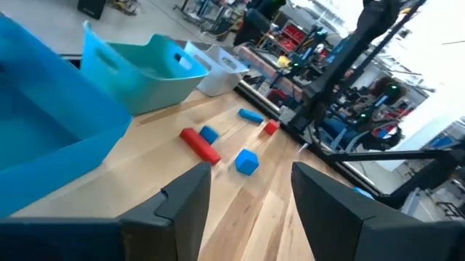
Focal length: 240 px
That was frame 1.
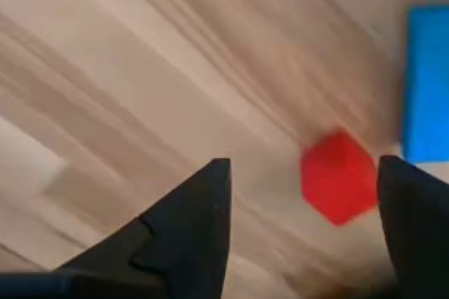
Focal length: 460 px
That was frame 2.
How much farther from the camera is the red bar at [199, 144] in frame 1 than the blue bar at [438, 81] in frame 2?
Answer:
169 mm
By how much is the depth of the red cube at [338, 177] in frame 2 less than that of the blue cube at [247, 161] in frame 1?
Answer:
179 mm
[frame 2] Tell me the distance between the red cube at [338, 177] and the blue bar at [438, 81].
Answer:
64 mm
